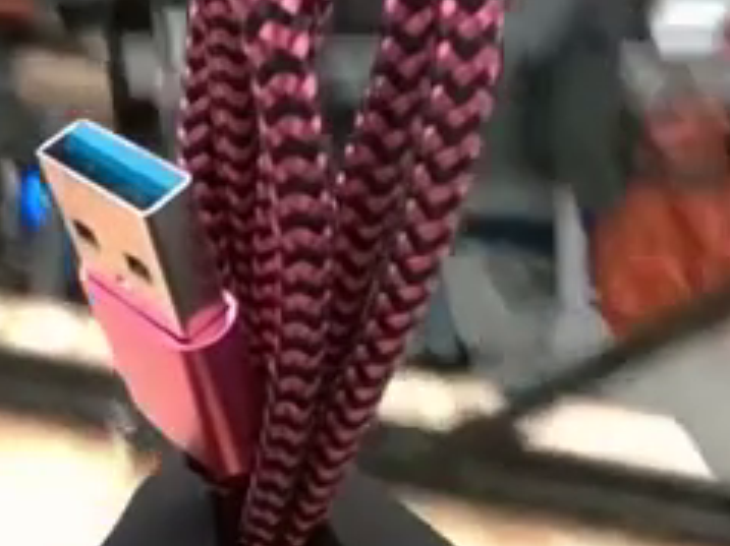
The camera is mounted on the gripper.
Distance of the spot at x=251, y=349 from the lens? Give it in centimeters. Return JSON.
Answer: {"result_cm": 8.4}
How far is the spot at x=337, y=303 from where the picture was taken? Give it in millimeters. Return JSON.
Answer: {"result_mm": 80}
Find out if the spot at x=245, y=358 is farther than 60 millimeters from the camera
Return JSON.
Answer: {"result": true}
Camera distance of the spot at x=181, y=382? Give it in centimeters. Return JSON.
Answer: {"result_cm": 8.4}
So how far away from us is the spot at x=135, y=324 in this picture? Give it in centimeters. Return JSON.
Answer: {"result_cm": 8.4}
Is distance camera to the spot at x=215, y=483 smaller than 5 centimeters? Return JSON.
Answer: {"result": false}
